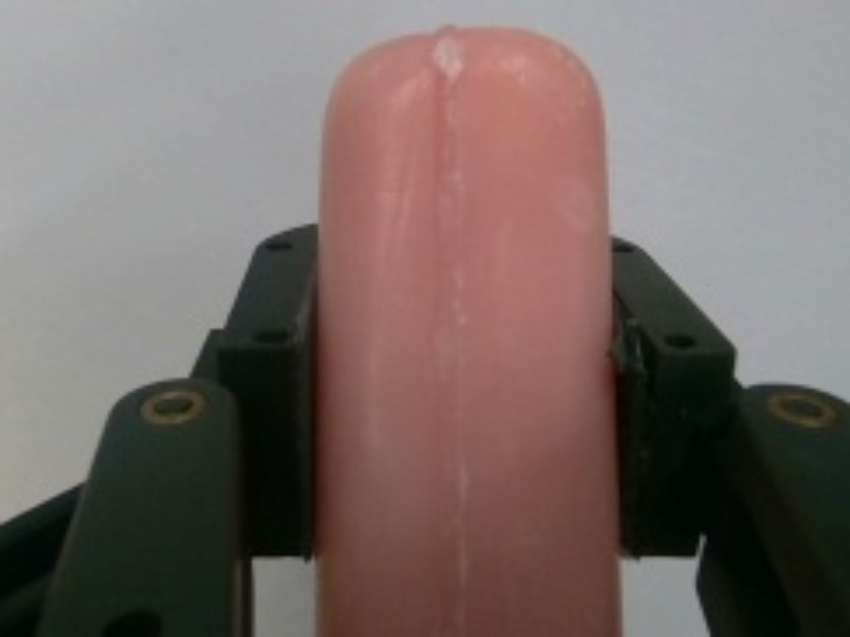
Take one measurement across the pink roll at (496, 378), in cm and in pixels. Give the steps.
True size ≈ 3.1 cm
Edge pixels: (320, 378), (610, 378)
Size in the image = 610 − 320 = 290 px
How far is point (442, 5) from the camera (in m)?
0.211
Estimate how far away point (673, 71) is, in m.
0.209
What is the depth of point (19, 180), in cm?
18.9
